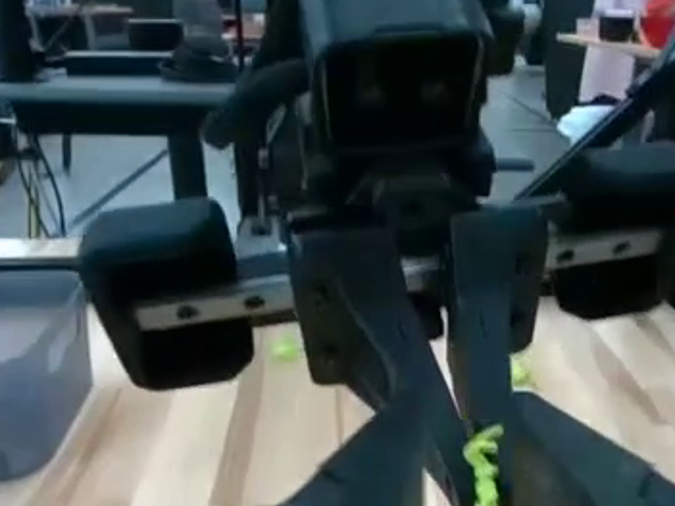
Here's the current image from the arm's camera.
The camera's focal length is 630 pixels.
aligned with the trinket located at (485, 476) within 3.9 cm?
Yes.
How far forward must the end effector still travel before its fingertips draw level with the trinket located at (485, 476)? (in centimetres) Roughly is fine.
2 cm.
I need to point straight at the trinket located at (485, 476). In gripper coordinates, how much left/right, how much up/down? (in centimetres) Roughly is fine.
Right by 1 cm / down by 3 cm.
